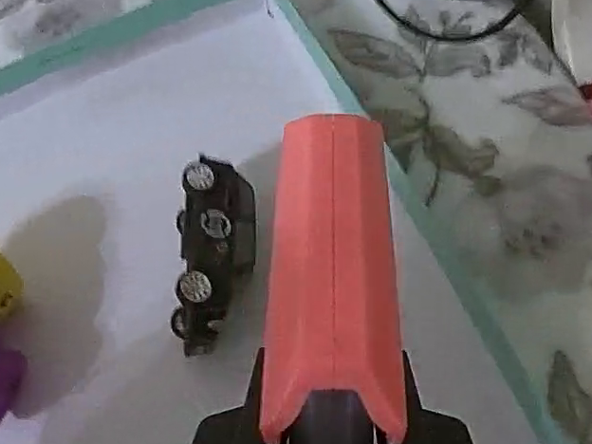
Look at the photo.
Suppose the tray @ 58,157 gets flicked horizontally so it leaves the picture as soon as possible. Does it go left or right?
(A) left
(B) right
(A) left
To move the tray @ 58,157 farther from the middle of the picture, which way would it have to go, right or left?
(A) left
(B) right
(A) left
